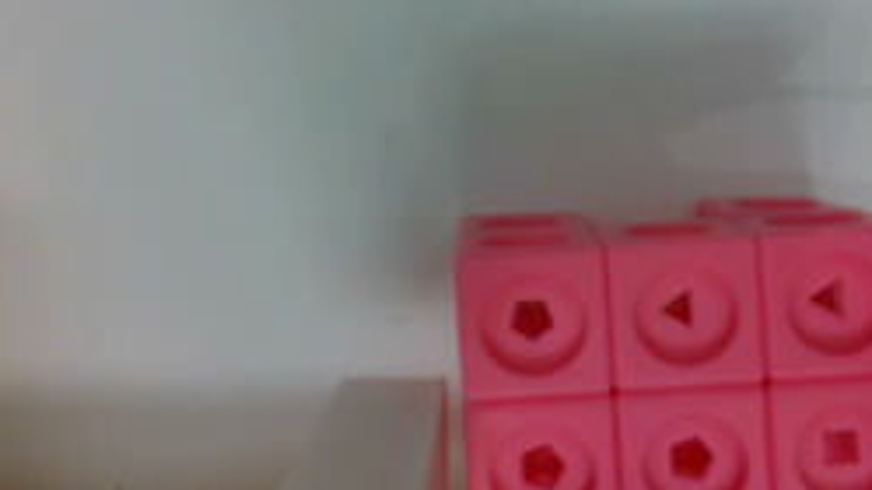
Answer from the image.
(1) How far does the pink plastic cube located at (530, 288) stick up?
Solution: 0.037 metres
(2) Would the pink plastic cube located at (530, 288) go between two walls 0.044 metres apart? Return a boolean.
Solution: true
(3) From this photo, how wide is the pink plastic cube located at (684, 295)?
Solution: 0.019 metres
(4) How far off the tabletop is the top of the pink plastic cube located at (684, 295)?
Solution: 0.037 metres
